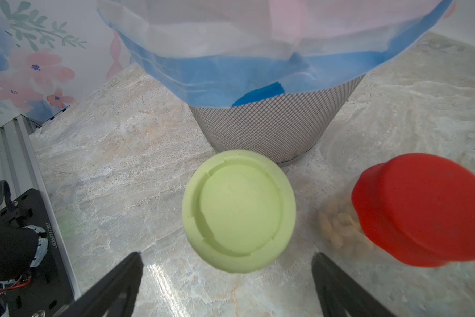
[request] Which way to the jar seen at [413, 213] from the tool tip, left or right? Answer in JSON.
[reply] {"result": "right"}
[request] How far are the tips of the gripper jaws from the green lid in cm? Answer in JSON.
[reply] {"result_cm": 4.3}
[request] Along the approach direction, how far must the gripper still advance to reach the jar seen at [413, 213] in cm? Answer in JSON.
[reply] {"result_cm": 2.7}
